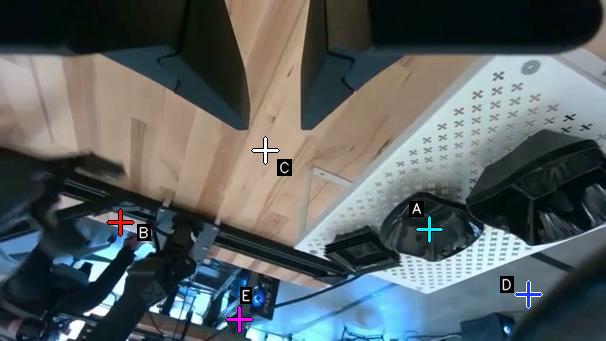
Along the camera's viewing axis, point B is 69.7 centimeters out.
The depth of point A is 31.0 centimeters.
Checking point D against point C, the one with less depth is point C.
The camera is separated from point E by 179.5 centimeters.
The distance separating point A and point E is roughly 177.3 centimeters.
